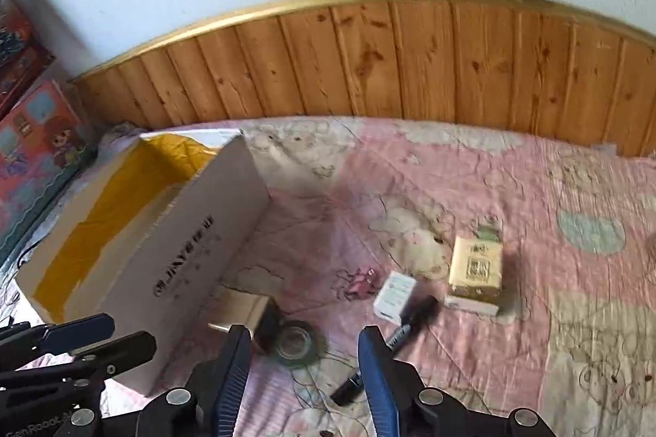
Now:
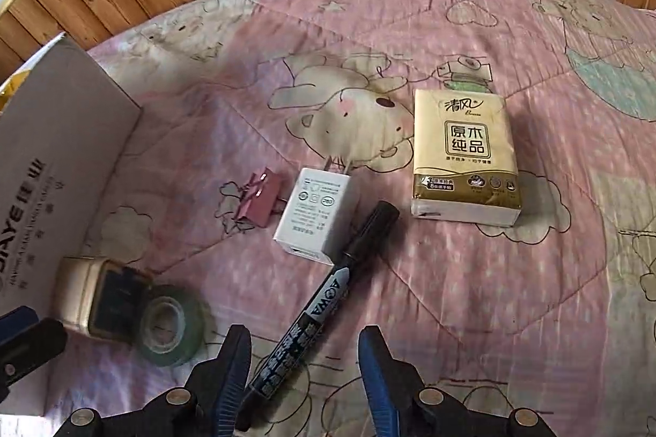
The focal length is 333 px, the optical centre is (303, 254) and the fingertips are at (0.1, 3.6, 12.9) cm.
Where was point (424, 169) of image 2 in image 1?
[453, 281]
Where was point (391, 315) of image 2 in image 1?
[427, 352]
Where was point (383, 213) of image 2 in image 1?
[429, 301]
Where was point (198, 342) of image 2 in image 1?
[313, 356]
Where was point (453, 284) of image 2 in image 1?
[460, 341]
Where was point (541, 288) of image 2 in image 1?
[506, 348]
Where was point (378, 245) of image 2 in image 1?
[425, 317]
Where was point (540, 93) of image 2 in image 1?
[529, 241]
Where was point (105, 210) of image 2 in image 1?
[239, 265]
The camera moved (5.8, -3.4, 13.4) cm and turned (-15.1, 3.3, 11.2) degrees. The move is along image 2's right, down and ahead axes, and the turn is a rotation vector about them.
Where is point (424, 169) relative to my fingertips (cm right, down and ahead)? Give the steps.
Match in image 1: (453, 281)
Lens distortion: small
With the camera's turn undone = (453, 281) rotated by (15.1, -3.3, -11.2) degrees = (428, 165)
Shift in x = 428 - 424 = 4 px, too small to triangulate
Depth ≈ 13.9 cm
Right of the camera ≈ 5.4 cm
Down from the camera ≈ -3.8 cm
Offset = (right, down, depth) - fingertips = (5.4, -3.8, 13.9) - (0.1, 3.6, 12.9) = (5.3, -7.4, 1.0) cm
Between the fingers? no
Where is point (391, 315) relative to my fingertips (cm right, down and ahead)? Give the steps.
Match in image 1: (427, 352)
Lens distortion: too large to triangulate
Depth ≈ 14.1 cm
Right of the camera ≈ 3.9 cm
Down from the camera ≈ 2.7 cm
Offset = (right, down, depth) - fingertips = (3.9, 2.7, 14.1) - (0.1, 3.6, 12.9) = (3.8, -0.9, 1.2) cm
Between the fingers? maybe
